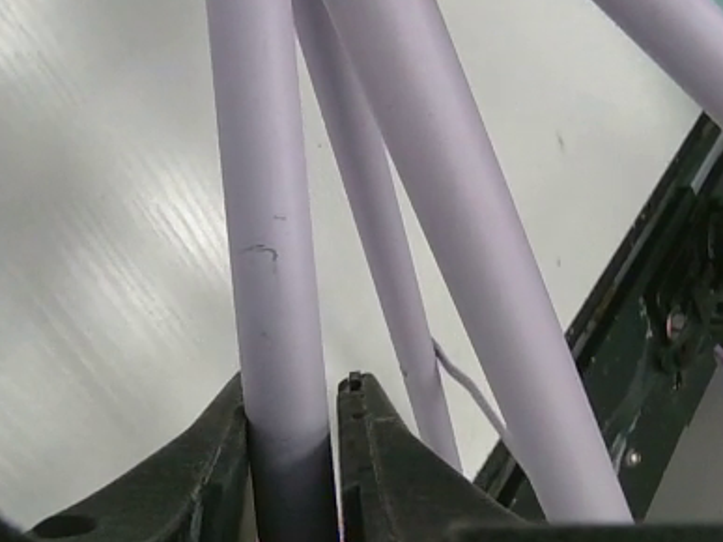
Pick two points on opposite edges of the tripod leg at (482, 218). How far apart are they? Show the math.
Actual size: about 1.5 cm
Edge pixels: (429, 240), (514, 206)
Size in pixels = sqrt((514 - 429)^2 + (240 - 206)^2) = 92 px
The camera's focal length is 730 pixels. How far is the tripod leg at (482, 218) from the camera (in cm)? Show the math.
Depth = focal length * actual size / size in pixels = 730 * 1.5 / 92 = 11.9 cm
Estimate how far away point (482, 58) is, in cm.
36.3
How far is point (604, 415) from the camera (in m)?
0.45
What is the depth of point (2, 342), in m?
0.21
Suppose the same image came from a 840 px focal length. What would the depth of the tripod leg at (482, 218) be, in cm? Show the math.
Depth = focal length * actual size / size in pixels = 840 * 1.5 / 92 = 13.7 cm
